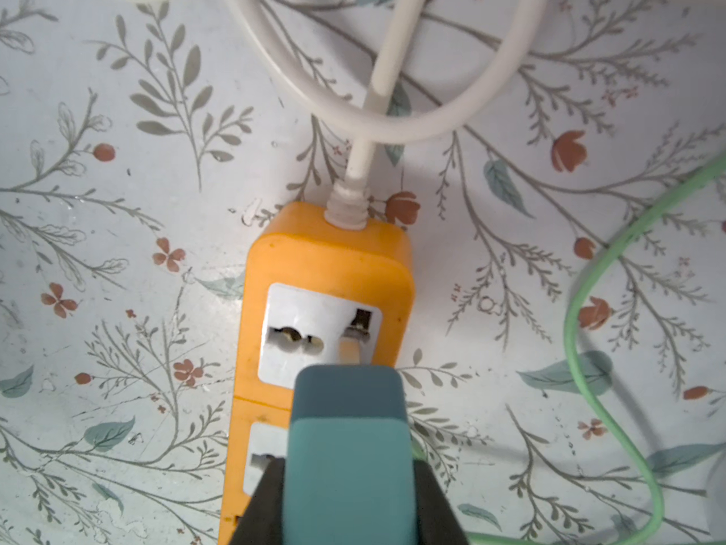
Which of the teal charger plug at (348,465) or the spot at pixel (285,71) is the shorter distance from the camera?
teal charger plug at (348,465)
